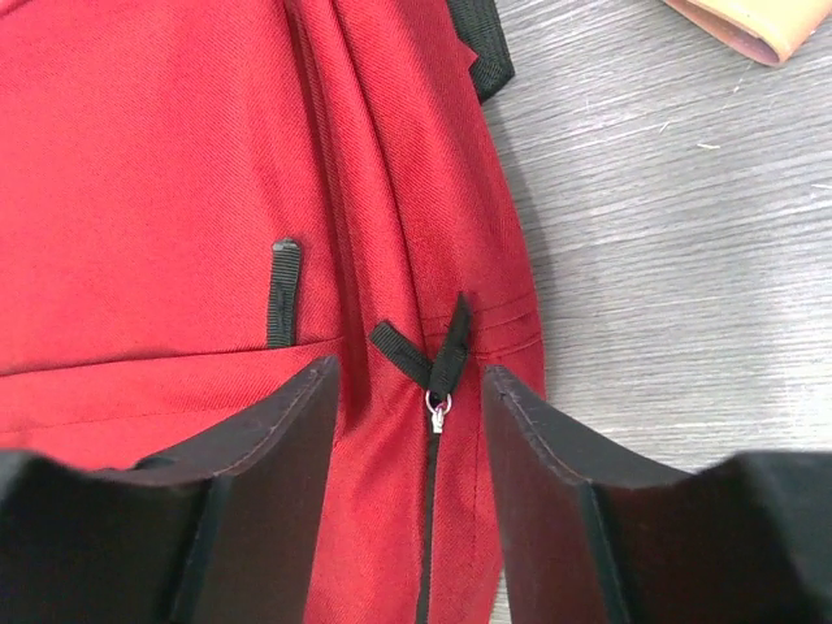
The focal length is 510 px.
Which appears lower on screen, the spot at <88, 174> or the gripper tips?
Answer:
In the picture, the gripper tips appear lower than the spot at <88, 174>.
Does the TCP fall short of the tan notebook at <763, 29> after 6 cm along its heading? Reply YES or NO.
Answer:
YES
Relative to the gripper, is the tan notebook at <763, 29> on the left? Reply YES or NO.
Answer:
NO
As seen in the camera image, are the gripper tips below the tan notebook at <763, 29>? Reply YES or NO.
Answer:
YES.
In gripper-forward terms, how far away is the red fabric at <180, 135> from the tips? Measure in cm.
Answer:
10.4 cm in the pointing direction.
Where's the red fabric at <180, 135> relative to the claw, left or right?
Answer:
Going by the photo, left.
